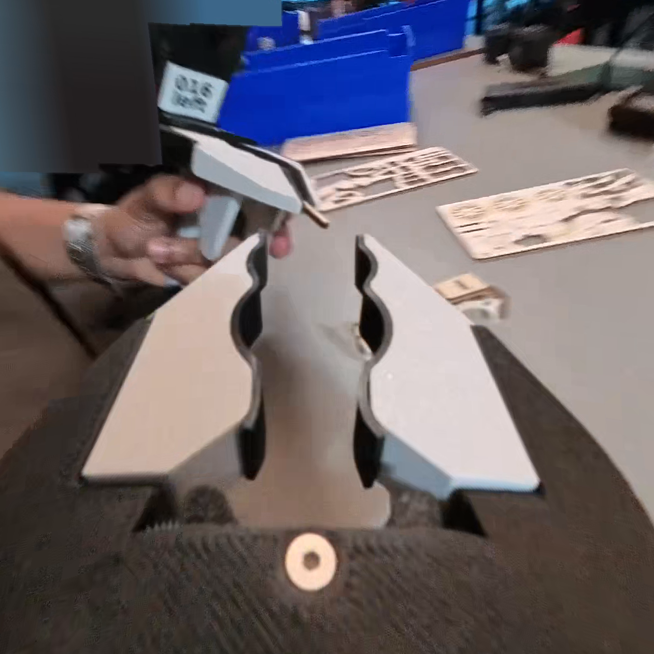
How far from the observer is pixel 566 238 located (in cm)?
30.6

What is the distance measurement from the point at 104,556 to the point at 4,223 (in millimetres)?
329

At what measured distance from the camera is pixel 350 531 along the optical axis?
0.058 metres

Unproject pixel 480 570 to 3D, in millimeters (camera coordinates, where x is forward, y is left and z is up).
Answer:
(54, -18, -28)

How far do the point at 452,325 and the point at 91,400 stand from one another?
2.90 inches

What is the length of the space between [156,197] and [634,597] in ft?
0.745

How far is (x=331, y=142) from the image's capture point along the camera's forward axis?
0.532 metres

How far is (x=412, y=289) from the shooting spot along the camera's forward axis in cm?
10.4

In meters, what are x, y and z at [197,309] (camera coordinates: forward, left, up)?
(0.096, 0.030, 0.005)

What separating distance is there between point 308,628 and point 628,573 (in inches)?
1.61

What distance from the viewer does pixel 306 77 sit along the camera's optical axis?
0.511m

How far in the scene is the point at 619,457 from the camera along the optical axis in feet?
0.627

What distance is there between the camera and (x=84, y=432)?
71 millimetres

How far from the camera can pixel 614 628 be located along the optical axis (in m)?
0.054

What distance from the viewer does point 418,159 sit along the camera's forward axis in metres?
0.460

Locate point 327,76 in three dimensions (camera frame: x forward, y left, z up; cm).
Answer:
(50.9, -0.1, 33.0)

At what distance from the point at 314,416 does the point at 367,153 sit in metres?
0.379
